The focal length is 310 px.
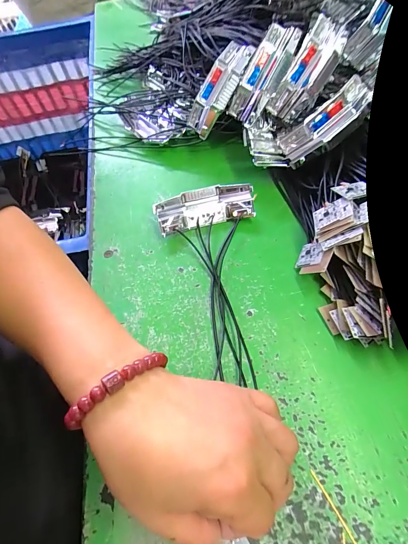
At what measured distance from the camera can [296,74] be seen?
30.2cm

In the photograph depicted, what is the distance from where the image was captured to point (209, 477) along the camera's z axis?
14.7 cm

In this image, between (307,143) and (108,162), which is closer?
(307,143)

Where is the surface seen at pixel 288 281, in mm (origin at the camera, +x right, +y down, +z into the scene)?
(77, 9, 282)

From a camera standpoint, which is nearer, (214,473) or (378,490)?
(214,473)

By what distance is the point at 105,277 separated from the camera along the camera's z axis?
11.82 inches

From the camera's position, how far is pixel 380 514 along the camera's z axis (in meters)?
0.192

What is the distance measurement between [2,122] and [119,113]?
2.047 feet

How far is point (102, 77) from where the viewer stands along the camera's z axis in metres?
0.471

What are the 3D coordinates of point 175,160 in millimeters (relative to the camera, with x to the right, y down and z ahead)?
(-35, -136, 380)

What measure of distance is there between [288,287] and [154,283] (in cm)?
12.3

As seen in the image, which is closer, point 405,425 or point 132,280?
point 405,425

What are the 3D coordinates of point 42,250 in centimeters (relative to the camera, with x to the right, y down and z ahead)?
(-12.0, -1.6, 23.2)

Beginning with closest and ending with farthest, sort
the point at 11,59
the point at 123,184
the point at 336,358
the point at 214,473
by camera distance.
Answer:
the point at 214,473
the point at 336,358
the point at 123,184
the point at 11,59

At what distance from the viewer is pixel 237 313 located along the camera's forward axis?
268 millimetres

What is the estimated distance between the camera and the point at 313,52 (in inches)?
11.64

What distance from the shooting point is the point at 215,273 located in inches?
11.45

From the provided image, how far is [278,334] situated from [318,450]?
0.280 feet

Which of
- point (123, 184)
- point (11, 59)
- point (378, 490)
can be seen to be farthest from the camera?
point (11, 59)

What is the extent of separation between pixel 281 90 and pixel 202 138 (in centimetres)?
9.4

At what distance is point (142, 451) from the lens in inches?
5.90

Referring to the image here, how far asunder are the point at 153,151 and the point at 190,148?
1.82 inches

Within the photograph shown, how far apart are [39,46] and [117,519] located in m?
0.872
